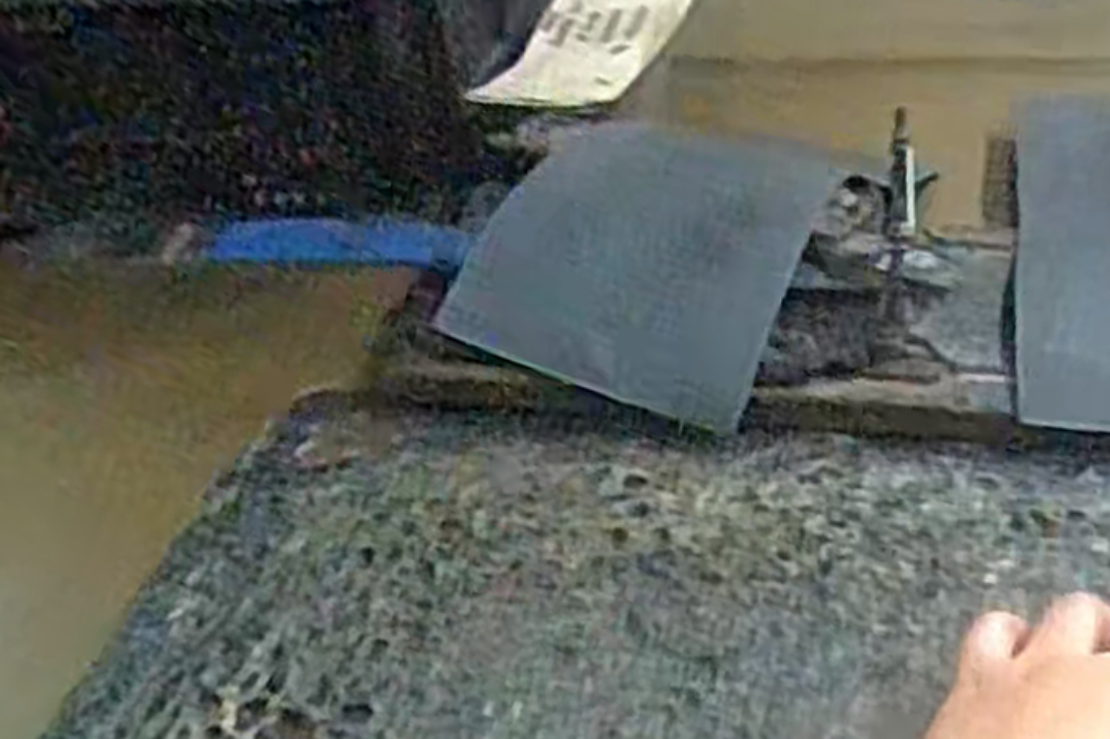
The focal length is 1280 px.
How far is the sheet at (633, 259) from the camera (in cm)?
60.0
